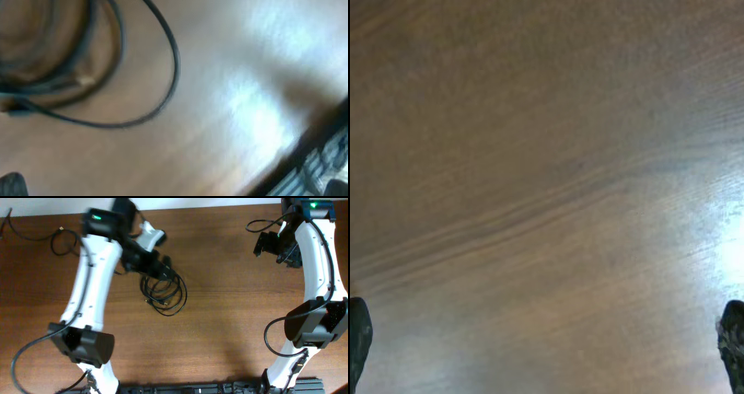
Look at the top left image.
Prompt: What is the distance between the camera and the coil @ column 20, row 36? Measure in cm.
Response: 28.6 cm

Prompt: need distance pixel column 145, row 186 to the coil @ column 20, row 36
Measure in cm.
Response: 22.3 cm

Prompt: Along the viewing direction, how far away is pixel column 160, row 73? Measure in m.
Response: 0.357 m

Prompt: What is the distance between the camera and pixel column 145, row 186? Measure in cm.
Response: 38.8 cm

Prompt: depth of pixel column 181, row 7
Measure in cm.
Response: 34.6 cm

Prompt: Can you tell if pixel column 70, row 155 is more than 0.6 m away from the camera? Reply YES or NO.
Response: NO

